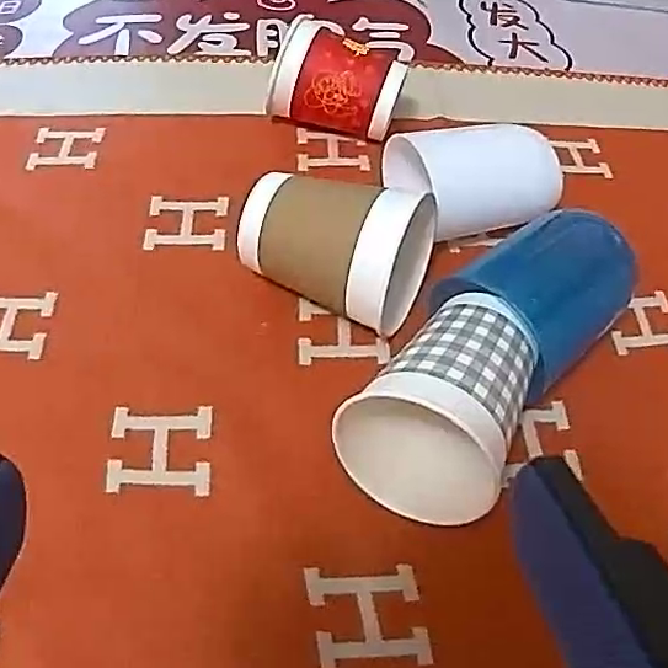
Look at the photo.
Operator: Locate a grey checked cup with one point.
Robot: <439, 402>
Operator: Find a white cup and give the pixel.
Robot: <476, 177>
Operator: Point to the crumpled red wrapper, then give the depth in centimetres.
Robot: I don't see any crumpled red wrapper in this image.
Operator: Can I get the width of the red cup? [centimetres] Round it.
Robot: I'd put it at 8 cm.
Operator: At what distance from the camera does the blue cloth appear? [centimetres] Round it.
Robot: I can't spot any blue cloth.
